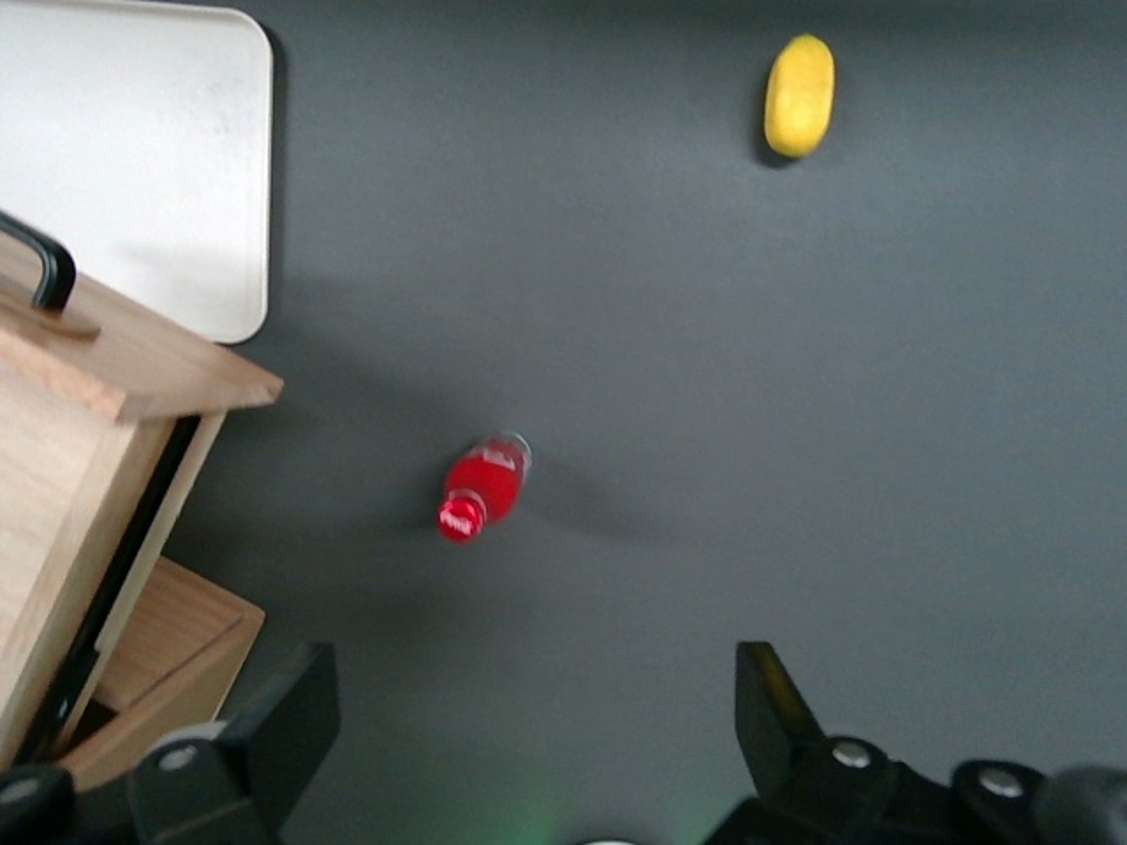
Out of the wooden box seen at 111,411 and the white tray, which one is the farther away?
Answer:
white tray
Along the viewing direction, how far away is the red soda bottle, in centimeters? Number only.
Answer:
49.8
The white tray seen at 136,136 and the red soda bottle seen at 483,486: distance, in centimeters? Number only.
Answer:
43.1
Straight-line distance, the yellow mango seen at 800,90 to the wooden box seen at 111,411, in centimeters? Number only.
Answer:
49.9
